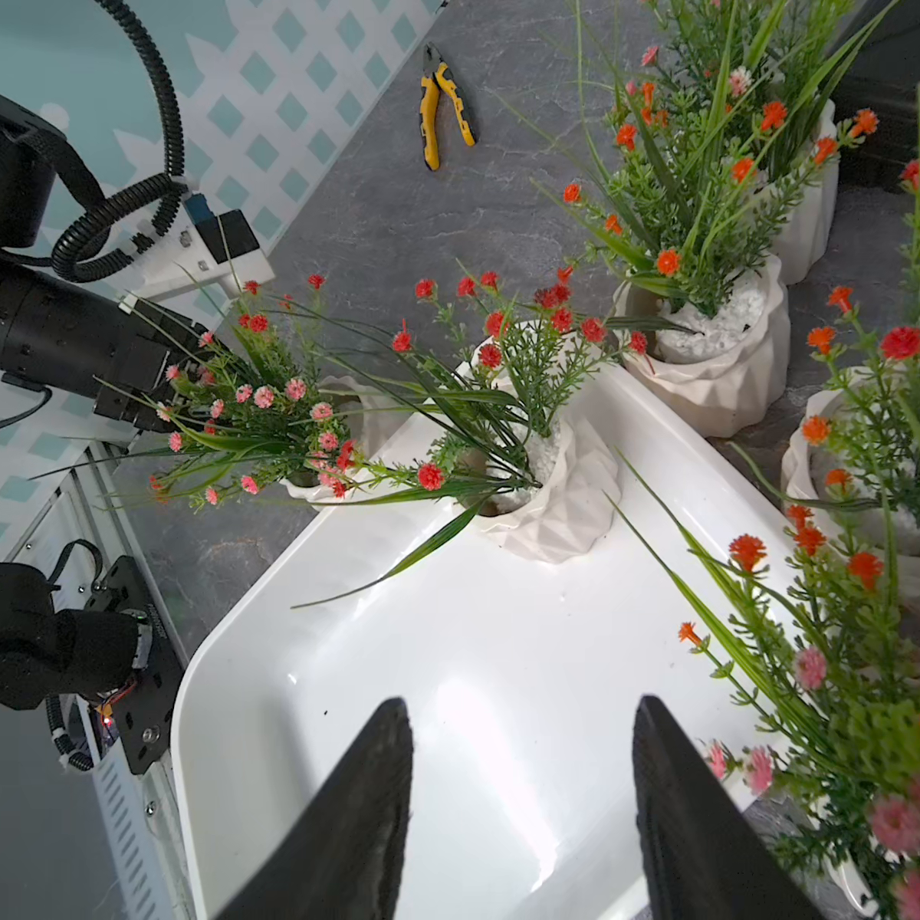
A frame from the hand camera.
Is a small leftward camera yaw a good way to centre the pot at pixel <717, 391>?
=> No.
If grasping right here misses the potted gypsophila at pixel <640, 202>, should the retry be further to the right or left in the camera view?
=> Right.
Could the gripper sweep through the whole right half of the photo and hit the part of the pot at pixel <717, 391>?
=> Yes.
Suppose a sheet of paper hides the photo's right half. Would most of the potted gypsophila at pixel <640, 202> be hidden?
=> Yes.
